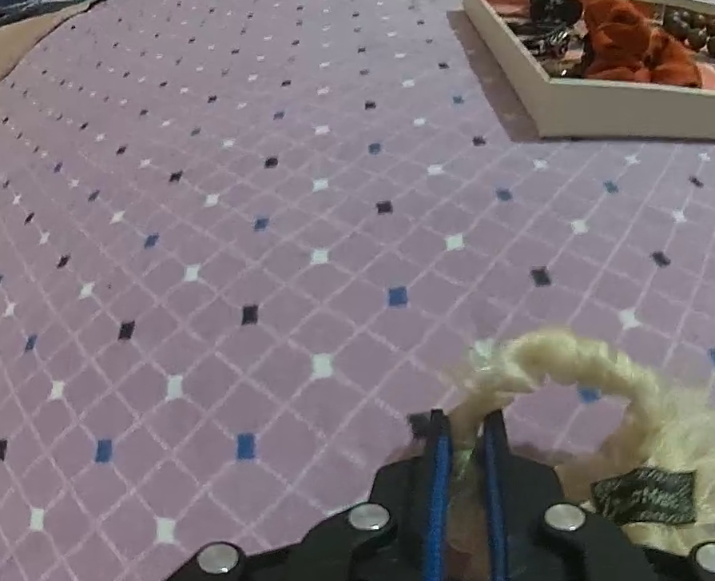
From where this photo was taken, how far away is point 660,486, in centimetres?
It's 9.3 centimetres away.
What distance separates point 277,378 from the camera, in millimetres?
Close to 160 millimetres.
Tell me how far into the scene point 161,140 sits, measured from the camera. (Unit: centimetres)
Depth: 28.5 centimetres.
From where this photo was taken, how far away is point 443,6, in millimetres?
The depth is 407 millimetres.
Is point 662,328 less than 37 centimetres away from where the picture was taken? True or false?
True.
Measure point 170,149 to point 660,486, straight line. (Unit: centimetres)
~28.9 centimetres
